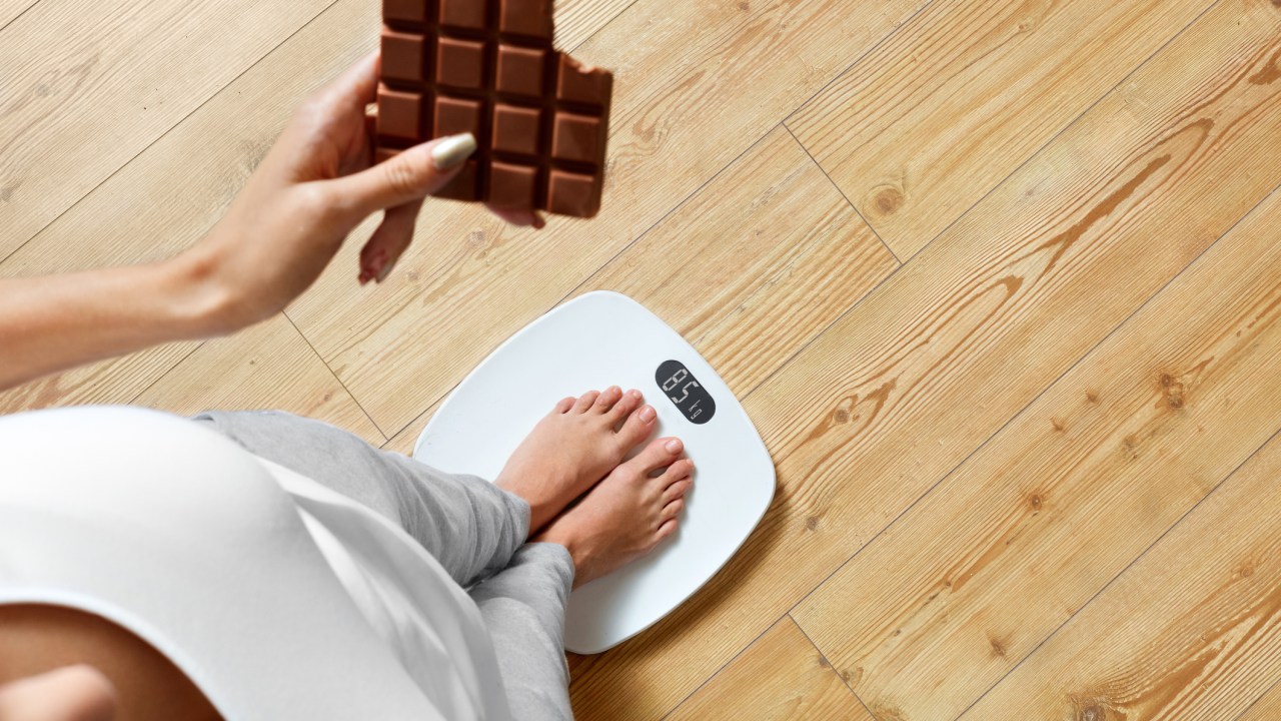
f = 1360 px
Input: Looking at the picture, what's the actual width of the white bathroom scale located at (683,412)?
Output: Around 29 cm across.
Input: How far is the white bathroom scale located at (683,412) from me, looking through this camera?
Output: Somewhere near 129 cm.
